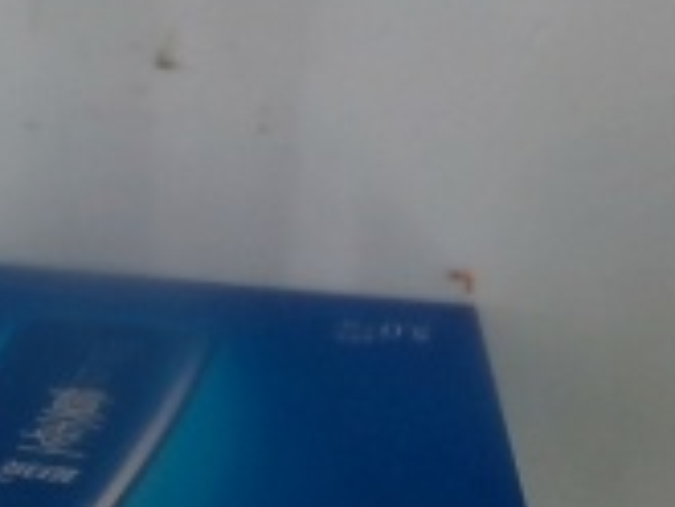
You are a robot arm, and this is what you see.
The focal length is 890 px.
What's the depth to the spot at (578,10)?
That's 12.0 inches.

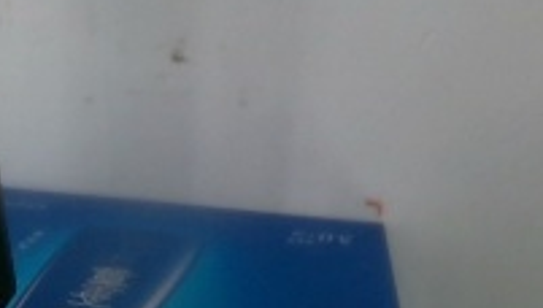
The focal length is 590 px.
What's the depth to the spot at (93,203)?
That's 13.1 inches.

